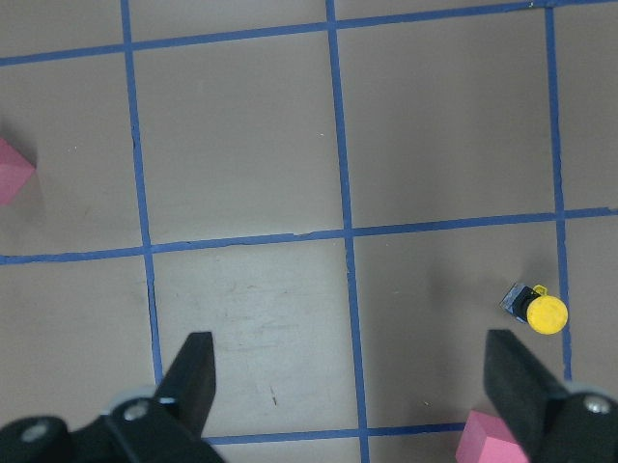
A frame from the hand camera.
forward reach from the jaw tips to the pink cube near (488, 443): 264 millimeters
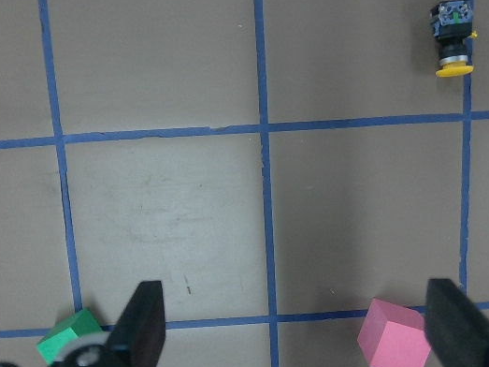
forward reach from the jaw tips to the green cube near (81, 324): 313 millimeters
